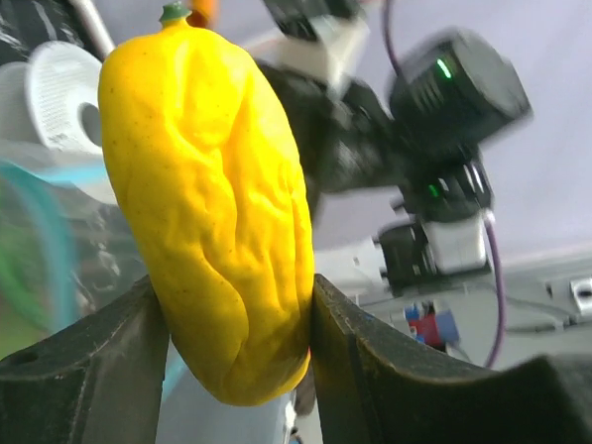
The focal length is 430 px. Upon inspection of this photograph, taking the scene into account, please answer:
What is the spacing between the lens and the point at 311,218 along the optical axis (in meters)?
0.267

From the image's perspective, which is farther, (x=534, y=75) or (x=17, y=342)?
(x=534, y=75)

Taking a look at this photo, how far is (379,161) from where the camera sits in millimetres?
292

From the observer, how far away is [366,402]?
2.82 inches

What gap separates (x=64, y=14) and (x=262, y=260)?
2.175 ft

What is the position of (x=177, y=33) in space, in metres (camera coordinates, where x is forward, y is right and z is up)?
(0.093, -0.027, 0.042)

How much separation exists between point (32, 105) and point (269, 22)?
43.2 cm

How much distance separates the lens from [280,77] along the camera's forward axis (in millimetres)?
232

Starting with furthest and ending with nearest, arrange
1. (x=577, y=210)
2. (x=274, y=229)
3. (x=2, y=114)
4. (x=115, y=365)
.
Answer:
(x=577, y=210), (x=2, y=114), (x=274, y=229), (x=115, y=365)

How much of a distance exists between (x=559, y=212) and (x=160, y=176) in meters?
0.860

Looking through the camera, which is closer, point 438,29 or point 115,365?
point 115,365

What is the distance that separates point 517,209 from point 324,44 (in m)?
0.680

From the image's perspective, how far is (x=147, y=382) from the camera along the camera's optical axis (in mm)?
98

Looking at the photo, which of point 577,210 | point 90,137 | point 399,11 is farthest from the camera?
point 577,210

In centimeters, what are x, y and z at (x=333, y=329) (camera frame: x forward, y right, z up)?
(9.6, 0.8, -2.4)

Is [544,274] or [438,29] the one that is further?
[544,274]

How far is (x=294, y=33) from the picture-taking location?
249 mm

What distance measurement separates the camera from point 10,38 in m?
0.474

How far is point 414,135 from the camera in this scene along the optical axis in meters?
0.279

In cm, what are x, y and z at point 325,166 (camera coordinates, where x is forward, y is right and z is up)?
(25.4, 1.7, 3.3)

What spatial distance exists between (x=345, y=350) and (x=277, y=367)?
4.0 centimetres

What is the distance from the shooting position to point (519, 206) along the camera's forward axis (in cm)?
80.3

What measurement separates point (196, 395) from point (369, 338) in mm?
667
